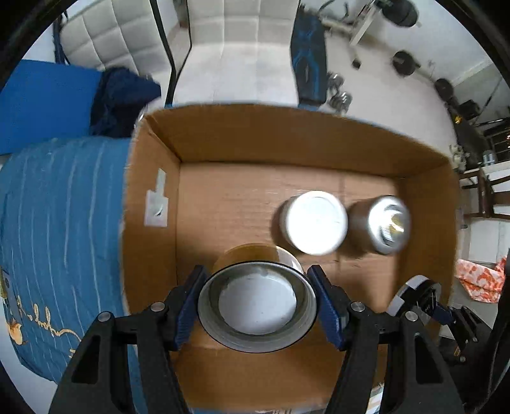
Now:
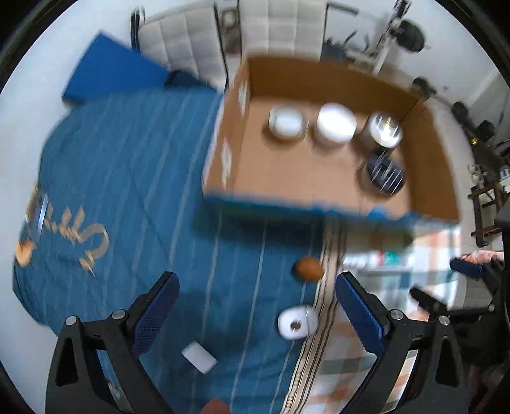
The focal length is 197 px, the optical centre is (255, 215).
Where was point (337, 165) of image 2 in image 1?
hidden
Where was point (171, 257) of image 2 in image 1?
hidden
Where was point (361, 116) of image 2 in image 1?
[357, 180]
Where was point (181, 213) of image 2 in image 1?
hidden
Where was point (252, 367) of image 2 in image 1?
out of view
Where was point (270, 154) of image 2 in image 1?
hidden
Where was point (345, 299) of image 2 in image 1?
on the gripper
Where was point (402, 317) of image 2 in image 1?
on the gripper
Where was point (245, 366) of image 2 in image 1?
out of view
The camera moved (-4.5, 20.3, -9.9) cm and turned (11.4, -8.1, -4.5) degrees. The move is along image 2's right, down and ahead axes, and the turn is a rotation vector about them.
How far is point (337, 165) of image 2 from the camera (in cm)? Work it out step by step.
In image 1: hidden, so can't triangulate
Depth by eye ≈ 30.2 cm
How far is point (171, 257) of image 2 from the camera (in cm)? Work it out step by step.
In image 1: hidden, so can't triangulate
Depth by eye ≈ 27.7 cm
